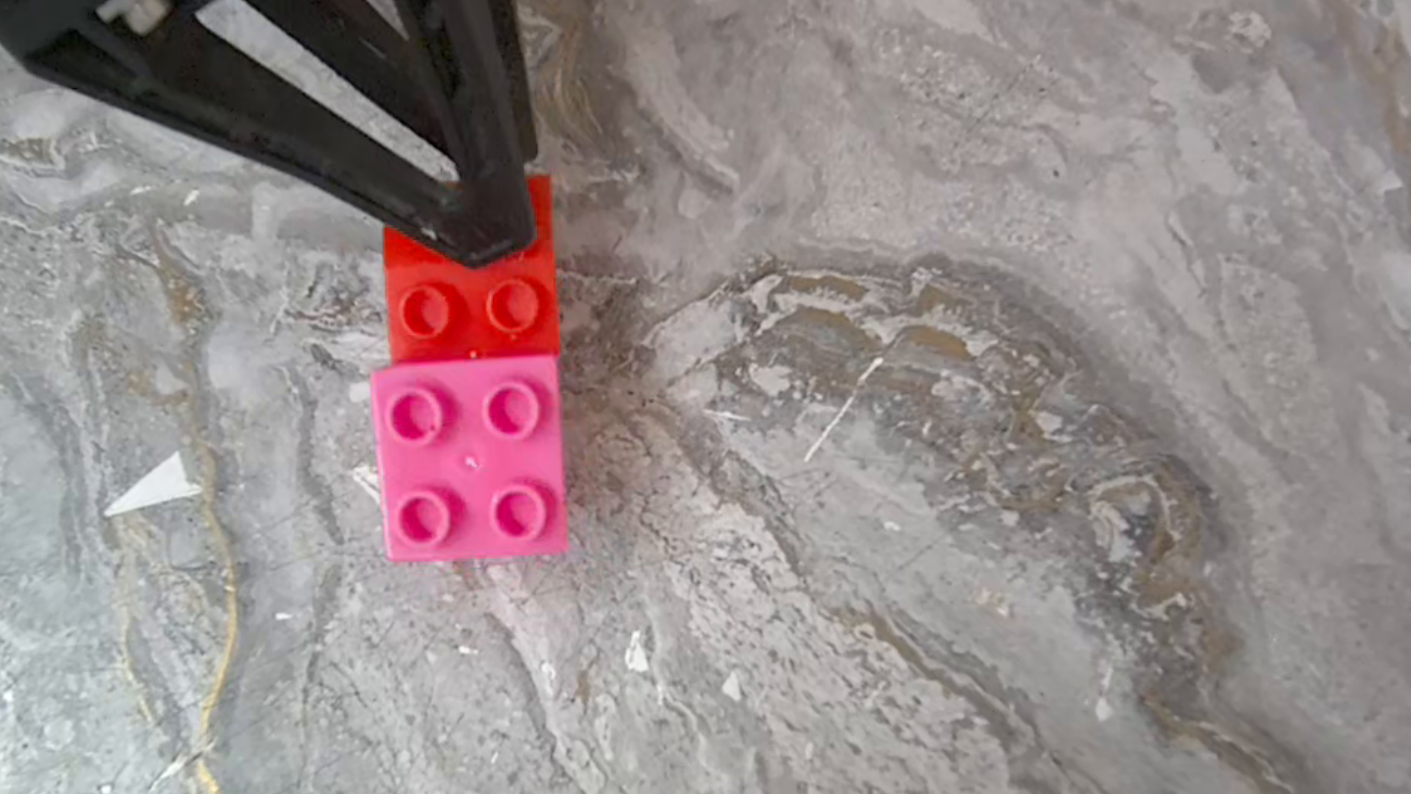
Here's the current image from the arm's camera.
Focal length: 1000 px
Question: How much distance separates the camera from the pink lego brick located at (x=468, y=417), in inches? No need to be exact. Digits only.
Answer: 7

Question: Is the pink lego brick located at (x=468, y=417) more than 3 in wide, edge to edge? (Y/N)
Answer: N.

